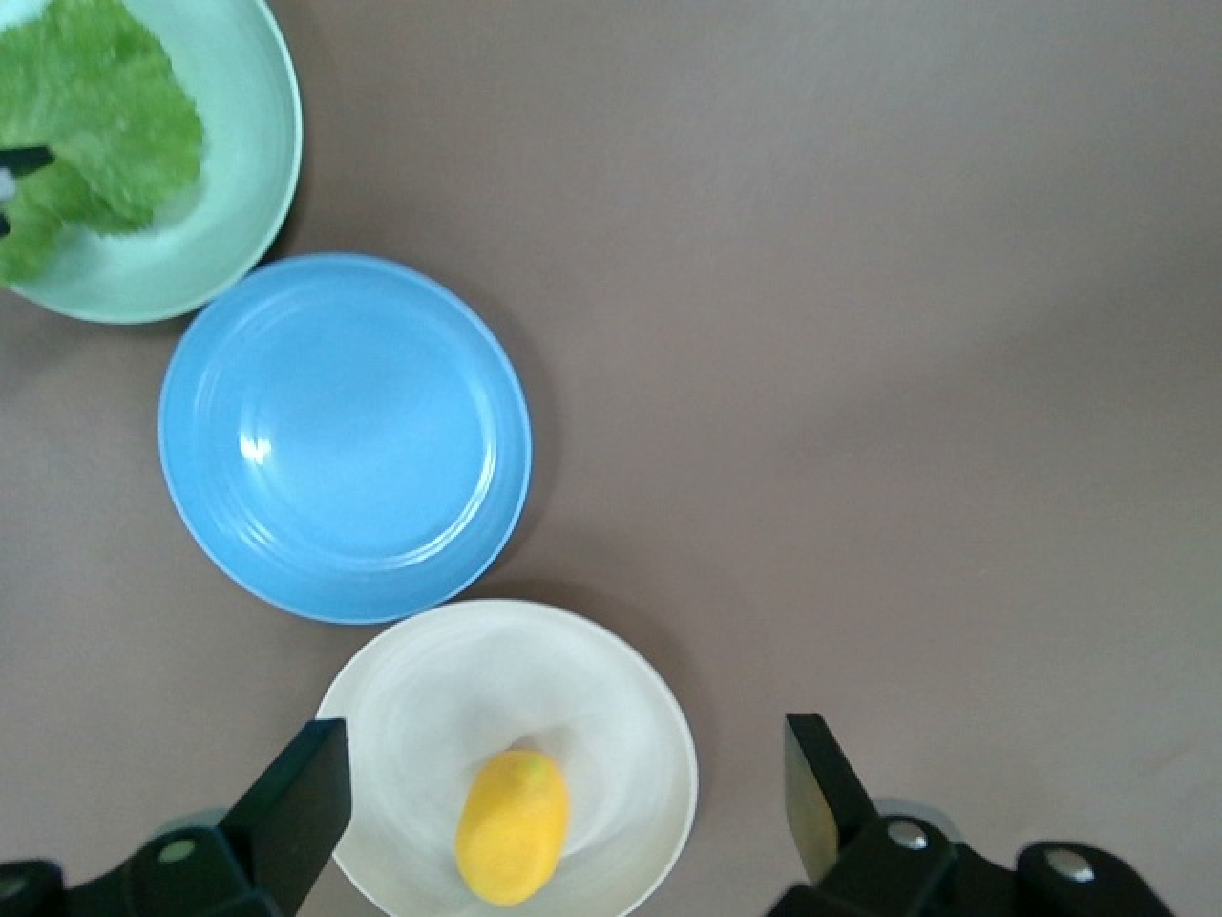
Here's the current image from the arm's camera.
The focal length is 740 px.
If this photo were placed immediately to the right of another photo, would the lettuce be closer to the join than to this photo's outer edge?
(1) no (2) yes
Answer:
(2)
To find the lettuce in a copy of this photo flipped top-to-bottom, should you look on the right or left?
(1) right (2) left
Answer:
(2)
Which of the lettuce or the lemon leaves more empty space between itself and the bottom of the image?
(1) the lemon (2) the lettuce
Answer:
(2)
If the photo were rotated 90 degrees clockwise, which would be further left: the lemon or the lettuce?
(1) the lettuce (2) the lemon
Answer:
(2)
